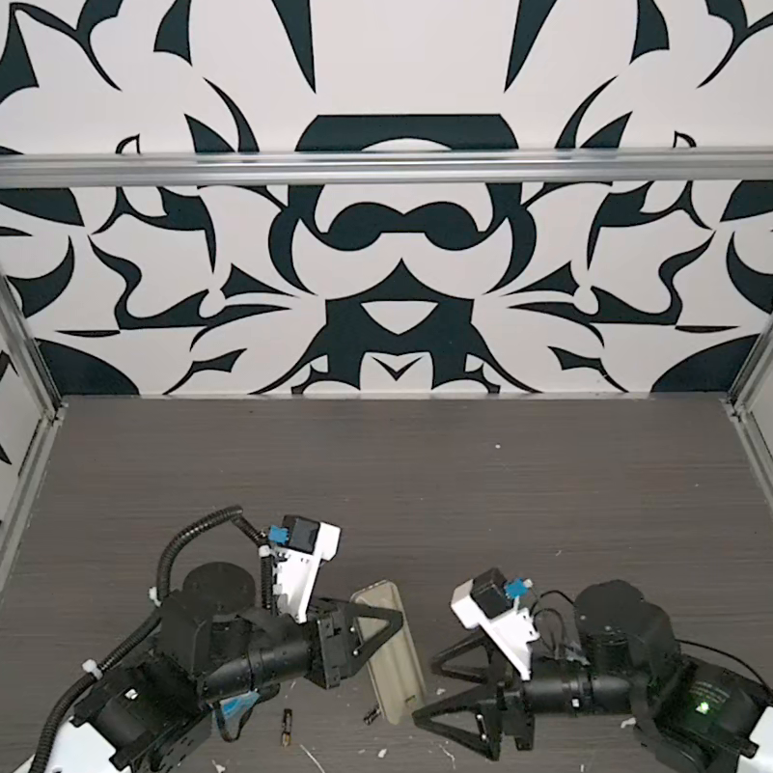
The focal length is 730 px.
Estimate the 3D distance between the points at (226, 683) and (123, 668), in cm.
8.3
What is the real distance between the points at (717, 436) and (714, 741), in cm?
80.8
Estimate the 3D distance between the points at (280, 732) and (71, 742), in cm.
39.2
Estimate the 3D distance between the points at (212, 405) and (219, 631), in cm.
73.7
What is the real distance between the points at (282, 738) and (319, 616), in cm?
32.7
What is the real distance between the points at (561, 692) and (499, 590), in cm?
10.2
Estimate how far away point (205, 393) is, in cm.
126.8
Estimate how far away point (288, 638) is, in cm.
62.8
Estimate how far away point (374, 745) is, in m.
0.87
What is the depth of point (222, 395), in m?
1.27
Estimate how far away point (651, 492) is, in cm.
113.1
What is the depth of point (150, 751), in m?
0.52
